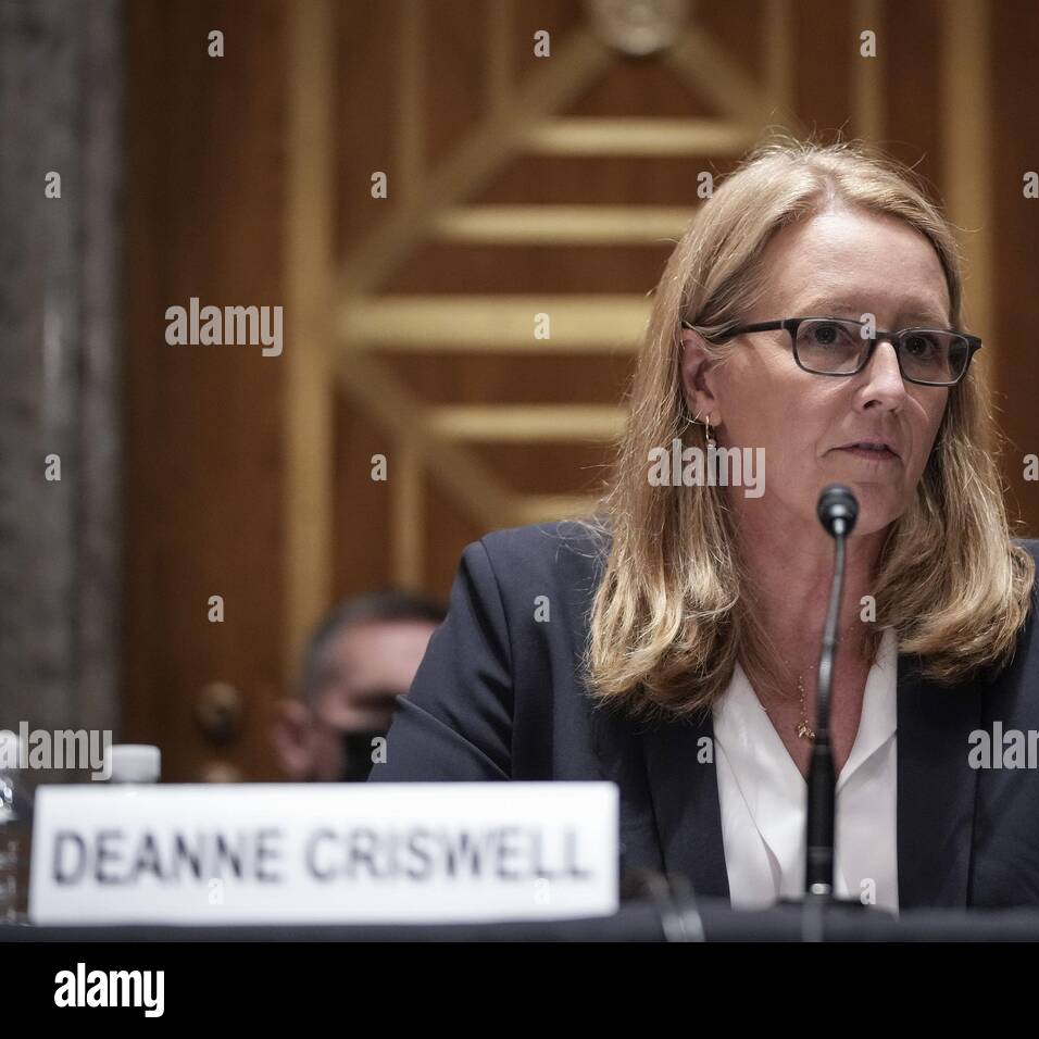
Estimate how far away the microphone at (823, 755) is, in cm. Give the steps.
Opposite edges: (839, 485), (823, 901)
Physical size across the view ≈ 20.9 cm
Size in the image = √((839 − 823)² + (901 − 485)²) = 416 px
Focal length ≈ 5430 px
Distance from the camera = focal length × physical size / size in the image = 5430 × 20.9 / 416 = 272.8 cm
